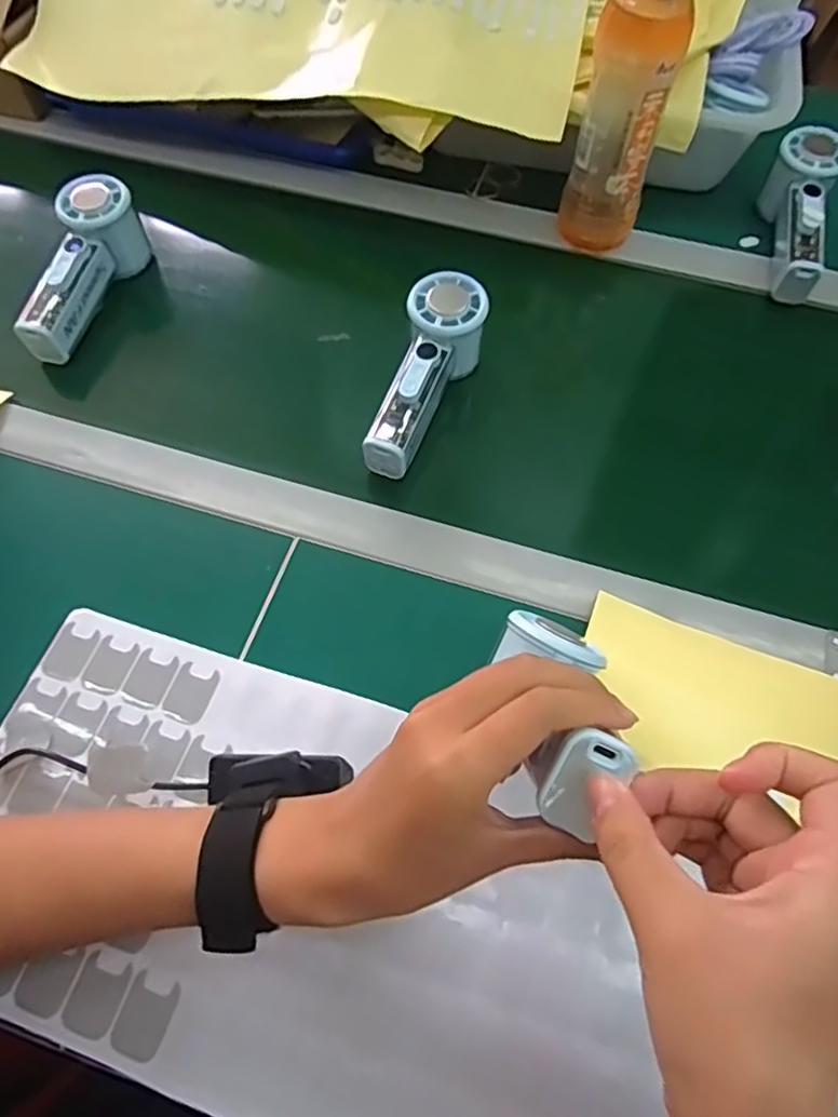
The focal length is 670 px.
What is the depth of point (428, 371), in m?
0.467
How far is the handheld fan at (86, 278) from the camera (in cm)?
53.1
